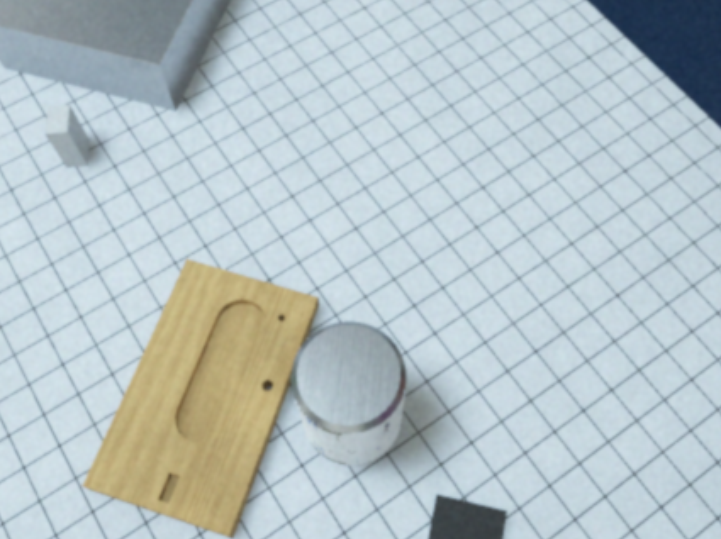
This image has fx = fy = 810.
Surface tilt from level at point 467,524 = 0 deg
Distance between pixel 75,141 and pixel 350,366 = 333 mm
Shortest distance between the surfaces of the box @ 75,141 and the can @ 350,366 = 287 mm
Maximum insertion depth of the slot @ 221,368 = 9 mm
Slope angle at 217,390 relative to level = 0 deg
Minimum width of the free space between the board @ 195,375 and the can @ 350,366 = 17 mm
